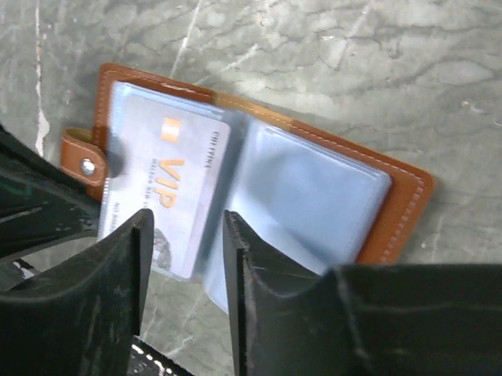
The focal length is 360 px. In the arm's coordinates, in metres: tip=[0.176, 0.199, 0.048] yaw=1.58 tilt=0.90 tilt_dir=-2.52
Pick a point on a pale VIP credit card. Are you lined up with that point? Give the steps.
Pale VIP credit card: at (172, 142)
Spot straight below the gripper: (228, 203)
Error right in the image ≈ -0.024 m
Error up in the image ≈ 0.030 m
Image right, in the arm's axes = (cos(yaw), sin(yaw)) = (cos(1.58), sin(1.58)) = (-0.009, 1.000)
Image up, in the arm's axes = (-sin(yaw), cos(yaw)) = (-1.000, -0.009)
Move = error right × image right + error up × image up = -0.024 × (-0.009, 1.000) + 0.030 × (-1.000, -0.009) = (-0.030, -0.024) m
New position = tip + move = (0.176, 0.199) + (-0.030, -0.024) = (0.146, 0.175) m
Length of the move = √((-0.030)² + (-0.024)²) = 0.038 m
Lined up (within 0.02 m)? 0.038 ≥ 0.02, so no
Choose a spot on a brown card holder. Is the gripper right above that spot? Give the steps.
Brown card holder: at (412, 196)
Spot straight below the gripper: (228, 203)
Error right in the image ≈ 0.076 m
Error up in the image ≈ 0.013 m
Image right, in the arm's axes = (cos(yaw), sin(yaw)) = (cos(1.58), sin(1.58)) = (-0.009, 1.000)
Image up, in the arm's axes = (-sin(yaw), cos(yaw)) = (-1.000, -0.009)
Move = error right × image right + error up × image up = 0.076 × (-0.009, 1.000) + 0.013 × (-1.000, -0.009) = (-0.014, 0.076) m
New position = tip + move = (0.176, 0.199) + (-0.014, 0.076) = (0.162, 0.275) m
Length of the move = √((-0.014)² + 0.076²) = 0.077 m
Lined up (within 0.02 m)? 0.077 ≥ 0.02, so no
